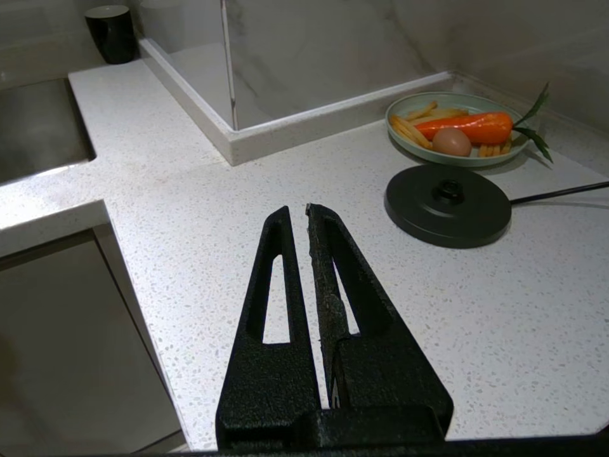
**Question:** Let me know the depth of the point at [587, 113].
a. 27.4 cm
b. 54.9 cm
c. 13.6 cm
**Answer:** b

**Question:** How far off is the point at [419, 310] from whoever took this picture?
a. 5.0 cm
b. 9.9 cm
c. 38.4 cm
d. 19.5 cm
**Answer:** c

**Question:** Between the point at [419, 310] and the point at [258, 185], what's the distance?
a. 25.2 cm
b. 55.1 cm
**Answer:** a

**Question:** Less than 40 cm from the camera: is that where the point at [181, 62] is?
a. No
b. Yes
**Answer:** a

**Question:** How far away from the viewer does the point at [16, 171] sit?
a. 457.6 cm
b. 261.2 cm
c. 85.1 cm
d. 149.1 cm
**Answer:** c

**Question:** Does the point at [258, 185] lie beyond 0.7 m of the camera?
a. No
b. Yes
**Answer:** a

